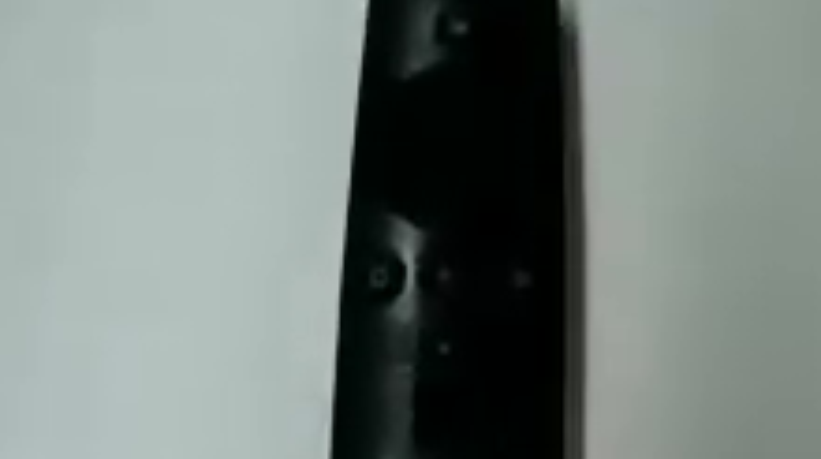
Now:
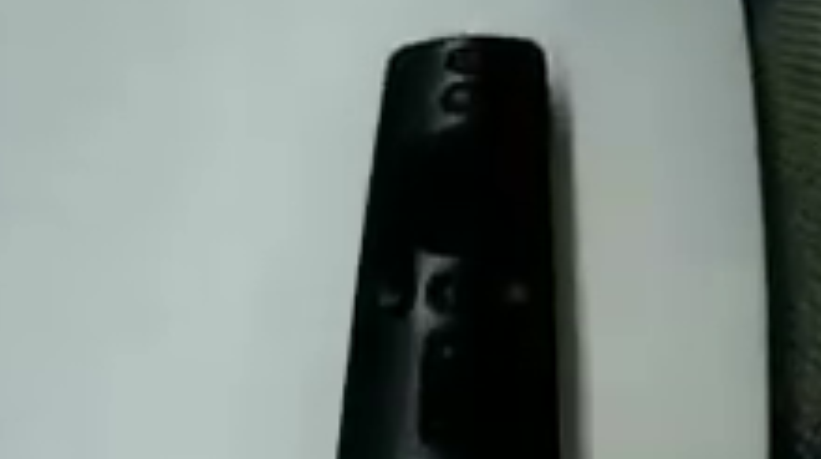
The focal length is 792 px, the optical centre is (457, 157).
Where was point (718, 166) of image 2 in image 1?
out of view
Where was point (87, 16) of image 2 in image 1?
out of view
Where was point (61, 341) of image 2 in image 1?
hidden
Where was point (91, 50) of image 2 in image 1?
[322, 0]
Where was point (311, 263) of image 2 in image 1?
[710, 263]
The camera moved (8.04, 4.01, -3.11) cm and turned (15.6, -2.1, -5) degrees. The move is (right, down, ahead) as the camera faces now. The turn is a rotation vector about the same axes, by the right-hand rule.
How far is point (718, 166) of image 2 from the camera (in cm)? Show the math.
Same point in image 1: out of view, so can't triangulate
Depth ≈ 17.7 cm
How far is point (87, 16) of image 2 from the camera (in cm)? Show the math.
Same point in image 1: out of view, so can't triangulate
Depth ≈ 21.1 cm
